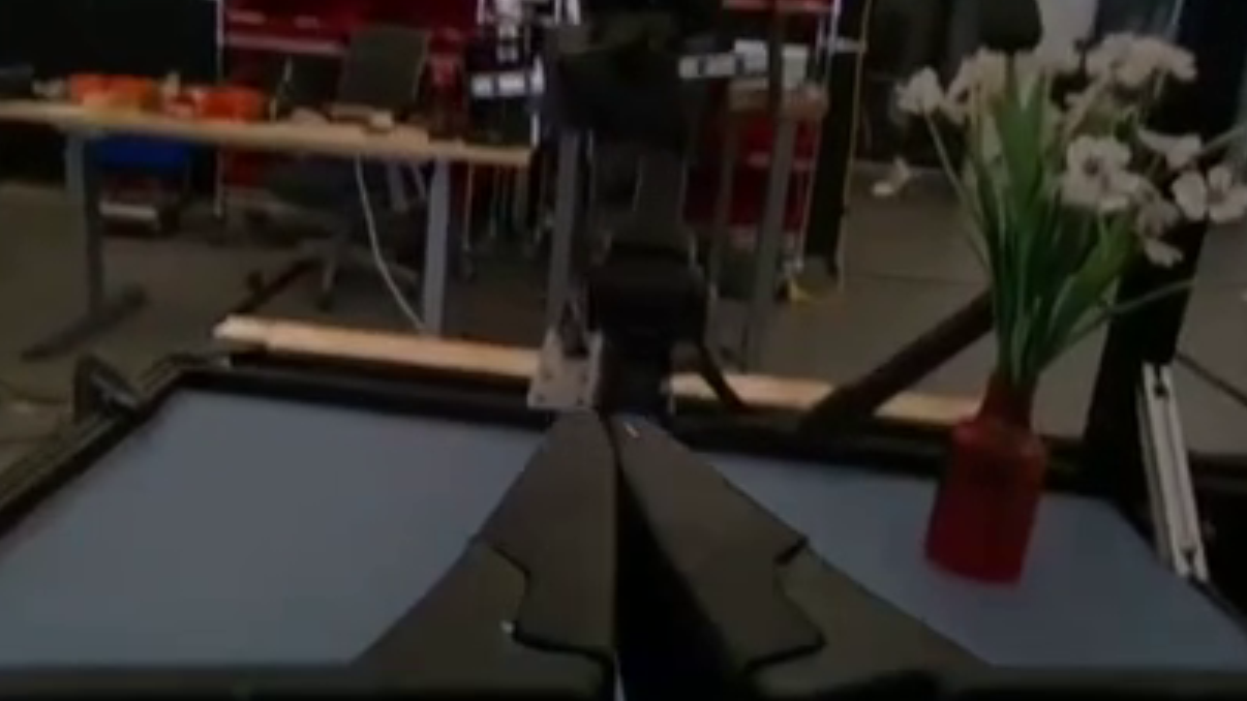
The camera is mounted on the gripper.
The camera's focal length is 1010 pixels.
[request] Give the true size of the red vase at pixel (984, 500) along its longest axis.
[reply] 0.120 metres
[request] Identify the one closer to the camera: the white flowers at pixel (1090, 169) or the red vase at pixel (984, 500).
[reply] the white flowers
